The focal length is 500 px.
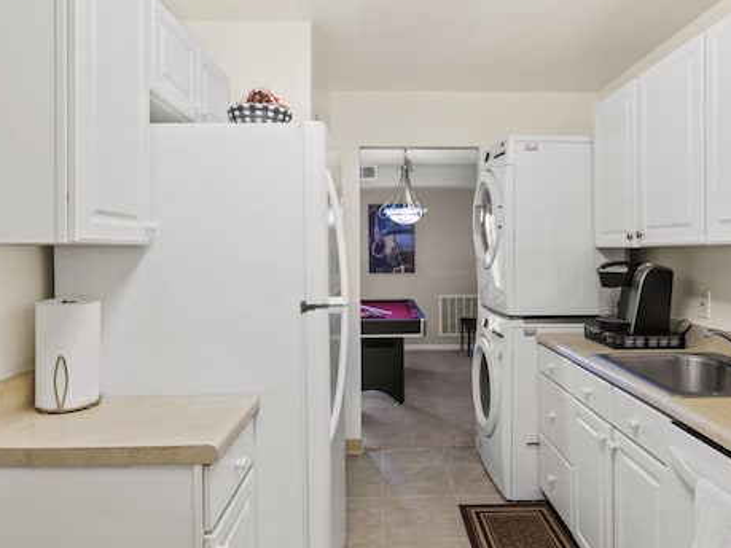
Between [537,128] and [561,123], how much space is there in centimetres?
19

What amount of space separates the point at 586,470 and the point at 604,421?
32 cm

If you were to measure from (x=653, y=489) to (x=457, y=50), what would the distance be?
2445 mm

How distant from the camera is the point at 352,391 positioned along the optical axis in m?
3.55

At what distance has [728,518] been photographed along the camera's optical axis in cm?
113

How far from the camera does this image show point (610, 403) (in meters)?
1.87

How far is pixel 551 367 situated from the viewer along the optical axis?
254cm

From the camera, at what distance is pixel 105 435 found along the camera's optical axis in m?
1.31

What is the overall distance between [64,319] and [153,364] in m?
0.30

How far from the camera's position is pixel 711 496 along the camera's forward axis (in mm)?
1197

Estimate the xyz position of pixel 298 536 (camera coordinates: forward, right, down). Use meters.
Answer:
(1.67, -0.22, 0.86)

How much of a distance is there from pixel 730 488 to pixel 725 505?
2.0 inches

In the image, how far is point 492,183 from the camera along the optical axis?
9.68 ft

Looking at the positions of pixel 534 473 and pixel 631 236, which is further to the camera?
pixel 534 473

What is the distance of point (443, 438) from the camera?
3831mm

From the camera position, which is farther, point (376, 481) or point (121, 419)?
point (376, 481)

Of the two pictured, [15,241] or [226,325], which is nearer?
[15,241]

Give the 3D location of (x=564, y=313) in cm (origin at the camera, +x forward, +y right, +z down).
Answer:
(276, 112, 22)

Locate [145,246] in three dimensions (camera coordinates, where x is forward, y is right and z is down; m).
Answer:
(1.65, -0.70, -0.09)

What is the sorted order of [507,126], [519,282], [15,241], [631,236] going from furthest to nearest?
[507,126] > [519,282] > [631,236] > [15,241]

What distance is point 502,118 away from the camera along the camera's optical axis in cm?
367

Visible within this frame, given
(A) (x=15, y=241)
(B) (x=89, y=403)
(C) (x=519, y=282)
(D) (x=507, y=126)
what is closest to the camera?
(A) (x=15, y=241)

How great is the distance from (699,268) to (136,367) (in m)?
2.52
